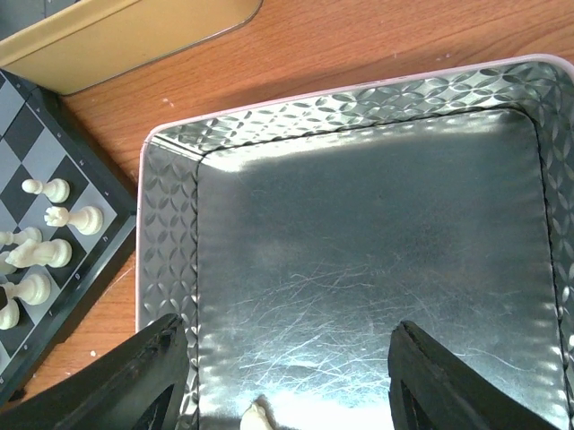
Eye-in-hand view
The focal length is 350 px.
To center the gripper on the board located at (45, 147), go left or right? left
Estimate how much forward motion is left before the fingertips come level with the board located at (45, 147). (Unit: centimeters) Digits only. 16.2
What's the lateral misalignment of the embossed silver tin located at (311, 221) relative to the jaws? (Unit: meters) right 0.010
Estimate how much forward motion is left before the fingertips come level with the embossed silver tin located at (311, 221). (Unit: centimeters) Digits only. 8.8
